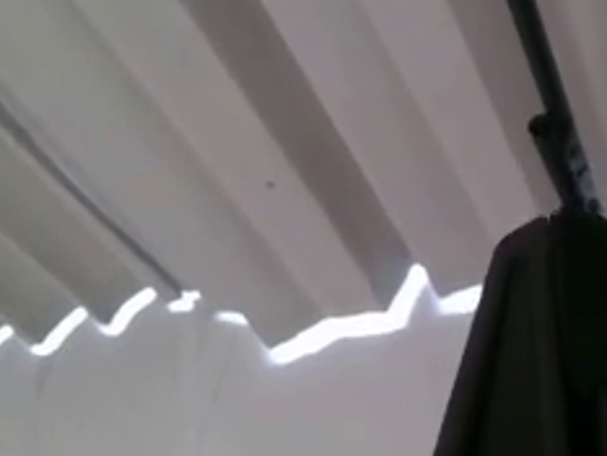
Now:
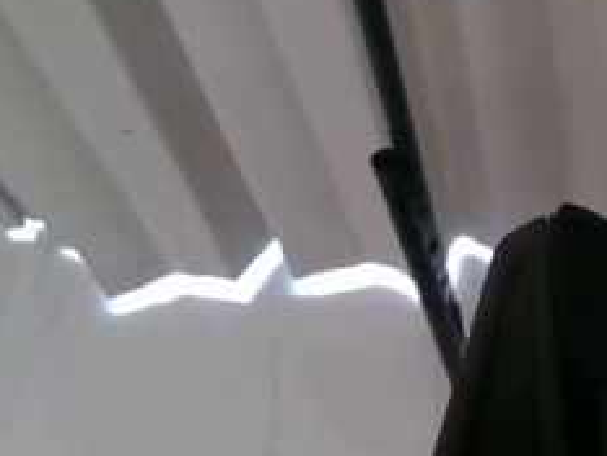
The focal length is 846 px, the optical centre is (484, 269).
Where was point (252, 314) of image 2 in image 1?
[408, 339]
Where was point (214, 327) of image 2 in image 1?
[372, 359]
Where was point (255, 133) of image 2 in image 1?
[386, 161]
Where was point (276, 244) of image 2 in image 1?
[419, 268]
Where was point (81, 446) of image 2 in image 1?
out of view
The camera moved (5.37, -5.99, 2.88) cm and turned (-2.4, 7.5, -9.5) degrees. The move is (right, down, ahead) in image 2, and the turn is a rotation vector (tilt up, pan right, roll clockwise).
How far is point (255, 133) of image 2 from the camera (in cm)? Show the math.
Same point in image 1: (386, 161)
Lens distortion: small
Corrected for the turn = (386, 161) rotated by (2.4, -7.5, 9.5) degrees = (294, 97)
Parallax in x = 294 - 255 = 39 px
Pixels from centre = 294 - 484 = -190 px
Depth = (focal length · move right - pixels from centre · move ahead) / parallax = (846 · 5.37 - (-190) · 2.88) / 39 = (4543.02 - (-547.2)) / 39 = 5090.22 / 39 = 130.5 cm
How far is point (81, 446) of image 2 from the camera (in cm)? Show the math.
Same point in image 1: out of view, so can't triangulate
Depth ≈ 140.6 cm
